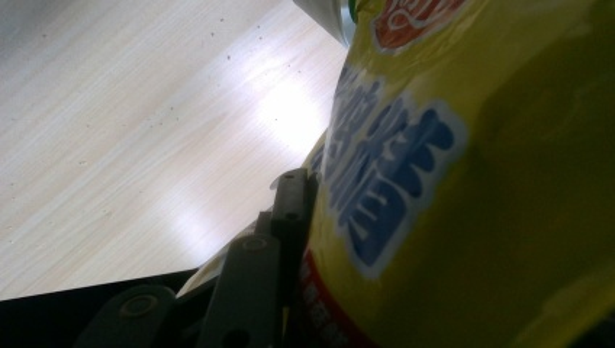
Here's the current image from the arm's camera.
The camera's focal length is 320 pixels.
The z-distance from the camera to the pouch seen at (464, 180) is 2.0 inches.
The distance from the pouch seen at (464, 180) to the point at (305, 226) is 1.9 inches.
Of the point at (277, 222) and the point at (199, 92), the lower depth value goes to the point at (277, 222).
